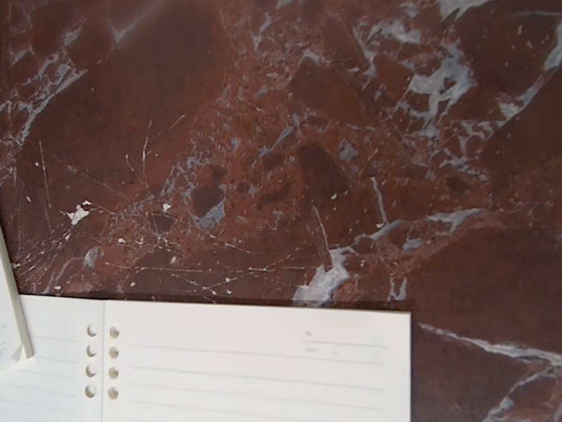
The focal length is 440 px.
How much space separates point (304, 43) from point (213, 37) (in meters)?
0.046

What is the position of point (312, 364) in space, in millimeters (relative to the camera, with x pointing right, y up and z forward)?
(14, -65, 195)

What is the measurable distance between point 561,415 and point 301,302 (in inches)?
4.42

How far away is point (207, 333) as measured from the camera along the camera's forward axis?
0.206 metres

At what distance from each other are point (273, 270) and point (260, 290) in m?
0.011

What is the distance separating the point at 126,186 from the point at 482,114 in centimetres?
17.1

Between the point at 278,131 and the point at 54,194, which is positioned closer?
the point at 278,131

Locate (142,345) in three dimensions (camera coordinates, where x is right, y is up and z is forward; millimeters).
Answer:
(-69, -63, 212)

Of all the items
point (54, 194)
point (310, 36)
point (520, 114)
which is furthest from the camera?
point (54, 194)

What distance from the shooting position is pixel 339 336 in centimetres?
19.3

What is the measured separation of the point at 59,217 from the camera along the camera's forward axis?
232mm

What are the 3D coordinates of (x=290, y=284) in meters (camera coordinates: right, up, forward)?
(0.004, -0.032, 0.203)

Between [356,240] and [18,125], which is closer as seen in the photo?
[356,240]

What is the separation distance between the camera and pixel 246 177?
211mm

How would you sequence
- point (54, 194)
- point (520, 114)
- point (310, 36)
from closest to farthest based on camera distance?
1. point (520, 114)
2. point (310, 36)
3. point (54, 194)

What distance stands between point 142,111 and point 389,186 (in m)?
0.129

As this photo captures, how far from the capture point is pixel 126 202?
22.4 centimetres

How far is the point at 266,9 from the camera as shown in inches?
8.43

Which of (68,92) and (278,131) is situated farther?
(68,92)

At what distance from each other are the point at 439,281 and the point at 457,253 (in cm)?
1.4

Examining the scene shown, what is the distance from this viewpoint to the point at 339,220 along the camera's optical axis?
200mm

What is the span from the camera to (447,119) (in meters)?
0.193

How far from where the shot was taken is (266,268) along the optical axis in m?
0.206
